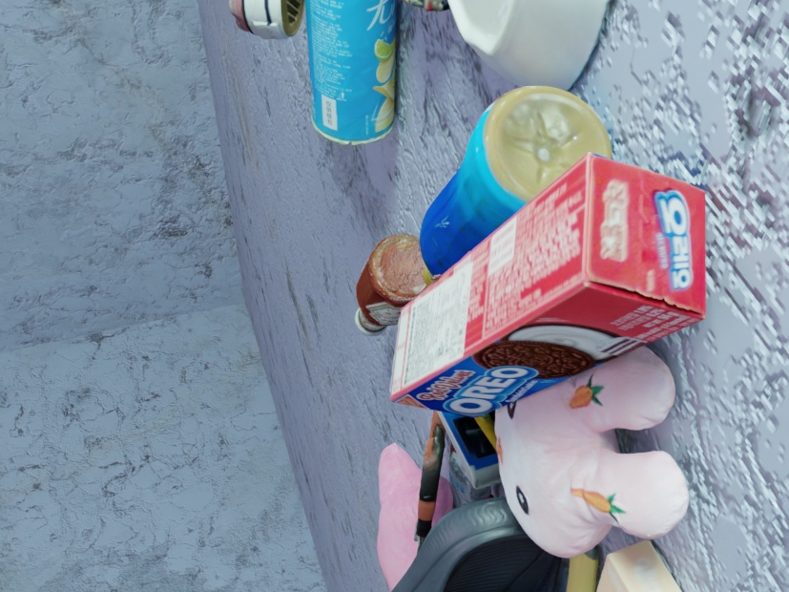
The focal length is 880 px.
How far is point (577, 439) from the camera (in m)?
0.420
